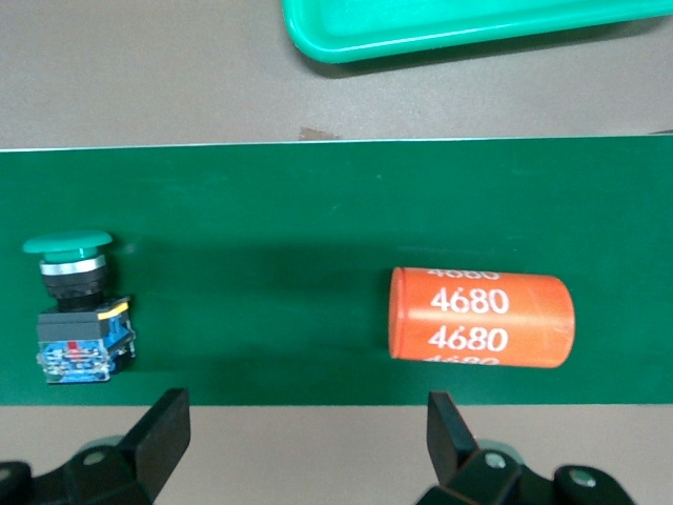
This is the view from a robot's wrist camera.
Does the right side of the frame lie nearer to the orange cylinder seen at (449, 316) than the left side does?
yes
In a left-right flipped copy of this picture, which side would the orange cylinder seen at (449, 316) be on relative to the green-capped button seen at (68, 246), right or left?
left
